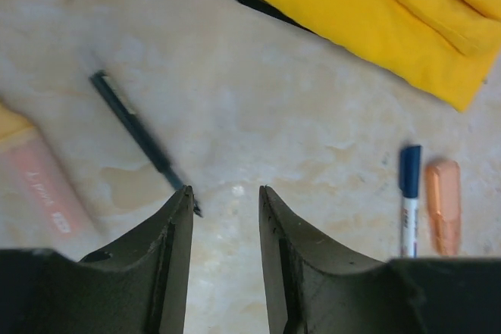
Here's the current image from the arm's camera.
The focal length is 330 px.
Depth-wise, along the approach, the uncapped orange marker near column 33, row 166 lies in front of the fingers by 22 mm.
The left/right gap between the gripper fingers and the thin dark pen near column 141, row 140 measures 50 mm left.
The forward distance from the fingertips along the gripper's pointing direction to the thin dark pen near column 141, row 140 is 48 mm.
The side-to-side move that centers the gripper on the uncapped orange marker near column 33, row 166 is 100 mm left.
